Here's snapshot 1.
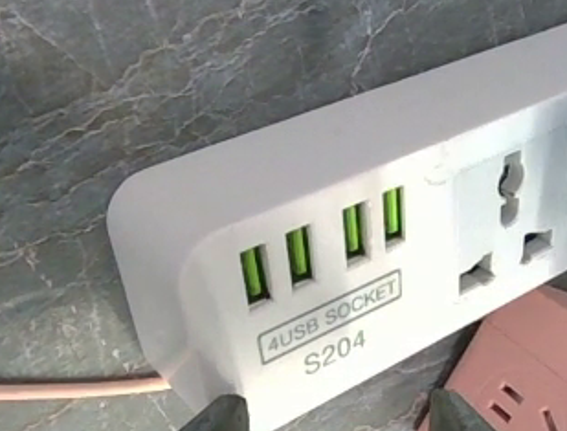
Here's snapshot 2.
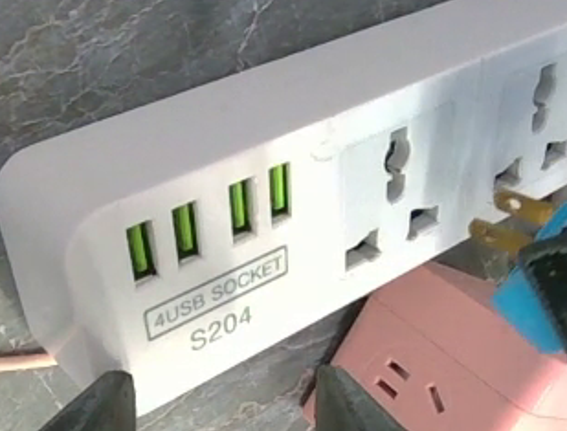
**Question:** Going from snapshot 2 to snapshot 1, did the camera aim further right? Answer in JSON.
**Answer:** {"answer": "no"}

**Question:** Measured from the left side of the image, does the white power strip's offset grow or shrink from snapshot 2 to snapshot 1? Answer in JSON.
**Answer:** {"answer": "grow"}

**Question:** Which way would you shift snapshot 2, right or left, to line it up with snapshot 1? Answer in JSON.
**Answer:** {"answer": "right"}

